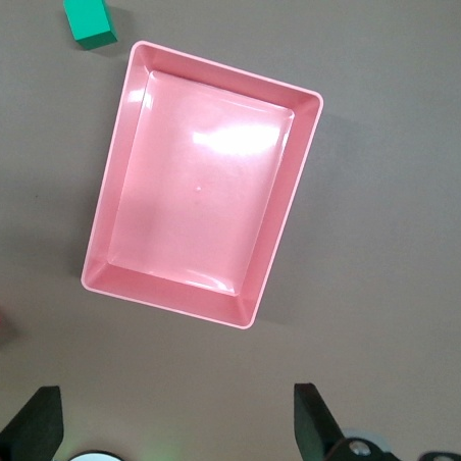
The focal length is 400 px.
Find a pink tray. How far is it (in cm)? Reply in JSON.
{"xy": [212, 138], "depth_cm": 58.2}
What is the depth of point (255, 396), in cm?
67.8
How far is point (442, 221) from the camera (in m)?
0.61
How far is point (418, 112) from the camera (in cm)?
57.4
